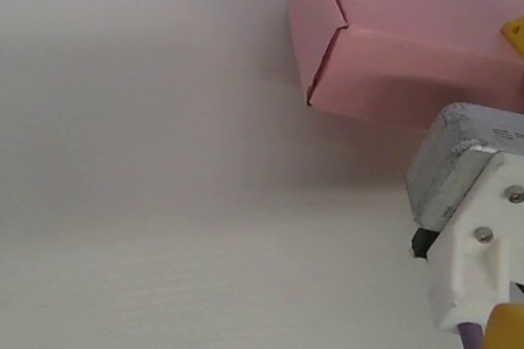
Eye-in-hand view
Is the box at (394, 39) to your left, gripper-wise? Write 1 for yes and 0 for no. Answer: 0
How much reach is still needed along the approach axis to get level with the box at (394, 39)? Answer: Approximately 15.5 centimeters.
